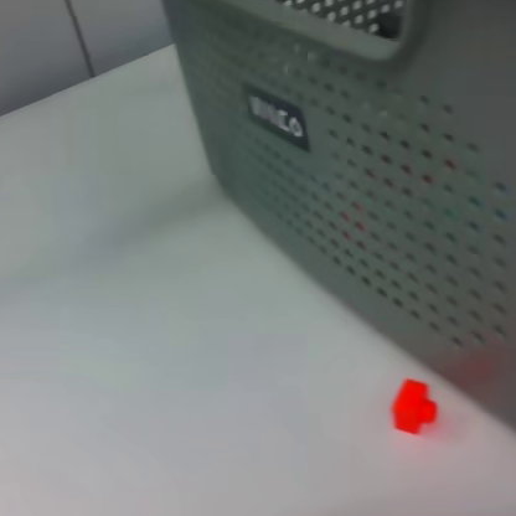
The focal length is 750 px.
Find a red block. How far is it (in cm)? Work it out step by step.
Pixel: (413, 408)
Endpoints: (414, 380), (414, 433)
Apparent span = 433 - 380 = 53 px
True span: about 2.1 cm
Depth = focal length * true span / apparent span = 750 * 2.1 / 53 = 29.7 cm
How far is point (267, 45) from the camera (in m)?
0.310
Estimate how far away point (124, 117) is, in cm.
61.1
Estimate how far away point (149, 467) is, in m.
0.330
